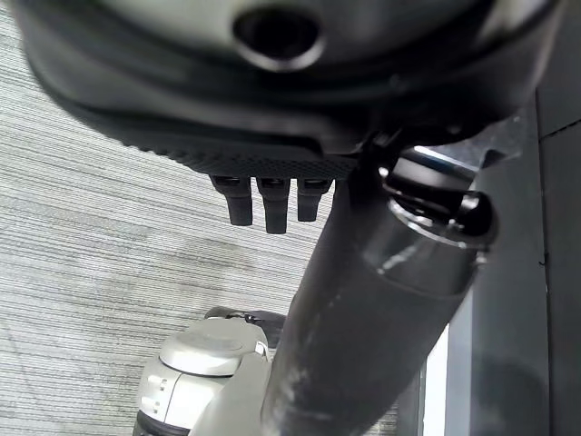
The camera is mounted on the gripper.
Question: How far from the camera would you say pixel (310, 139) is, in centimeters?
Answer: 6.1 cm

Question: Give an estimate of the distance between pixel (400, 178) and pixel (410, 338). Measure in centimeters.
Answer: 4.1 cm

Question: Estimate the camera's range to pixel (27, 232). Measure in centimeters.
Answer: 44.6 cm

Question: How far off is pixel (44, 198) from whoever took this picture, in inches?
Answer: 18.1 in

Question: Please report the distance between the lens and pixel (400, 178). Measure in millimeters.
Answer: 65 mm

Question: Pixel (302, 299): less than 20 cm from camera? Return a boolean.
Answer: true

